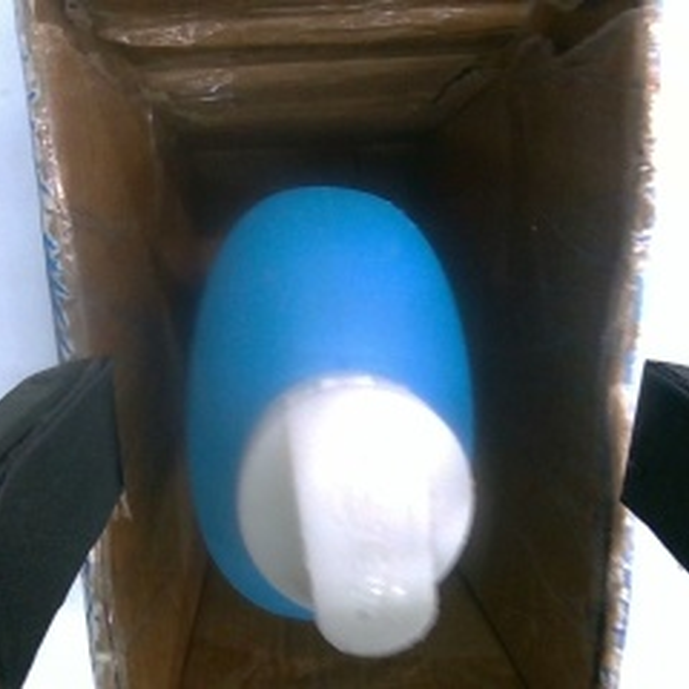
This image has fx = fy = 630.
in this photo, which way does the box at (455, 107) have to slide to end up at the bottle: right or left?
=> left
What depth direction, closer to the camera or farther from it, takes the box at (455, 107) to the bottle?
=> closer
Tell me whether the white cap at (354, 480) has to head closer to the camera or farther from the camera to reach the box at (455, 107).
=> farther
Based on the photo, is the white cap at (354, 480) narrow enough to grip with fingers that open to 6.7 cm? (Y/N)
=> Y
